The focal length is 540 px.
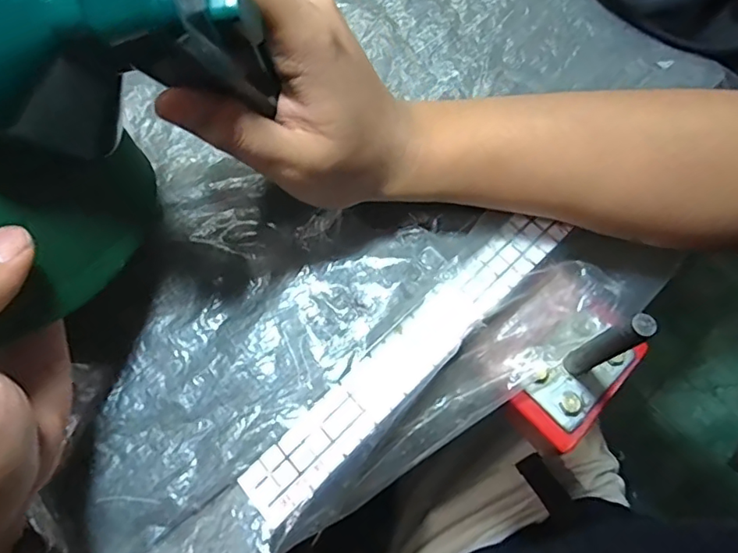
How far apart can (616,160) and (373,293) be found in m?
0.139

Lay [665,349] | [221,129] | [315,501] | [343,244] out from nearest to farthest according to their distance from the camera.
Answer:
[221,129]
[315,501]
[343,244]
[665,349]

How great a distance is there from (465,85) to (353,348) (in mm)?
181

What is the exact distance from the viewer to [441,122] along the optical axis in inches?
10.38

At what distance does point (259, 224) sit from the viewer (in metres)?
0.303

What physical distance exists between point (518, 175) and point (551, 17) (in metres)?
0.170

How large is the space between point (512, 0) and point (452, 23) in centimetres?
4.8

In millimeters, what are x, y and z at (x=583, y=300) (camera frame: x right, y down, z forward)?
(117, 12, 295)

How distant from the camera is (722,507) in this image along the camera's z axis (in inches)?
39.11

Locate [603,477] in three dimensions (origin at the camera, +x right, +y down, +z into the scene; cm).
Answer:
(23.8, 20.1, 56.5)

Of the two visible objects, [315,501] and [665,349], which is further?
[665,349]

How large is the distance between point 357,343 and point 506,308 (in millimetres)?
80

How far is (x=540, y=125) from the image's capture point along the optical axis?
258 millimetres

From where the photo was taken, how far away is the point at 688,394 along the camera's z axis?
110.2cm

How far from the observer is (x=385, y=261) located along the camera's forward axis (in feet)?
0.957

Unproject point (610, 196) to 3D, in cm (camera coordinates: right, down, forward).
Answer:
(12.0, -4.0, 26.2)

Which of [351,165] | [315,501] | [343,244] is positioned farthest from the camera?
[343,244]

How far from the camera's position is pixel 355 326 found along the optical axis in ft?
0.932

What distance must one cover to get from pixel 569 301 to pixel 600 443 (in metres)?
0.343

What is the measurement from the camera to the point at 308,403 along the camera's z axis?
0.272 meters

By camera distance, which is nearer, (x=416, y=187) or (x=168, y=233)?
(x=416, y=187)

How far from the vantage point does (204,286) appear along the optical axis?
0.956ft

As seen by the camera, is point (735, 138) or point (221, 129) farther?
point (735, 138)
